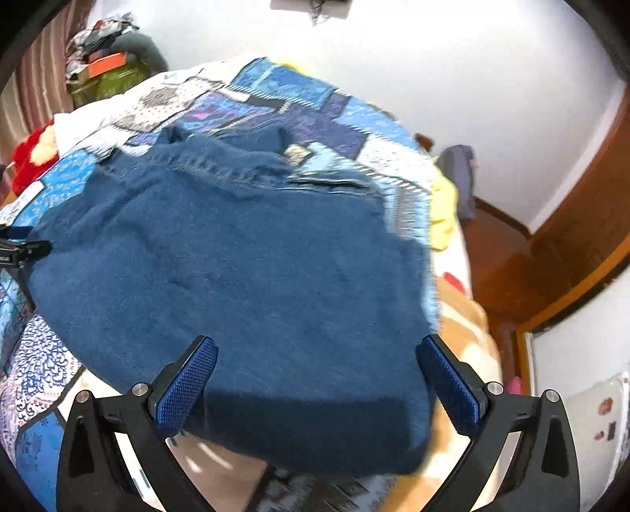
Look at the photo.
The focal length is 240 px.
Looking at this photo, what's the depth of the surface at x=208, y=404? That's 10.2 centimetres.
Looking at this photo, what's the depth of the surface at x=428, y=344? That's 9.8 centimetres.
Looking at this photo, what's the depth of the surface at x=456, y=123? That's 109.5 centimetres.
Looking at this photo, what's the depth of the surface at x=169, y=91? That's 41.5 centimetres.
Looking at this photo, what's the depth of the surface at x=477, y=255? That's 118.4 centimetres.
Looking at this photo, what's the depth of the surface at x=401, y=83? That's 100.1 centimetres.
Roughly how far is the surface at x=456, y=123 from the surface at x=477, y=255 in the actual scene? 80.9 centimetres
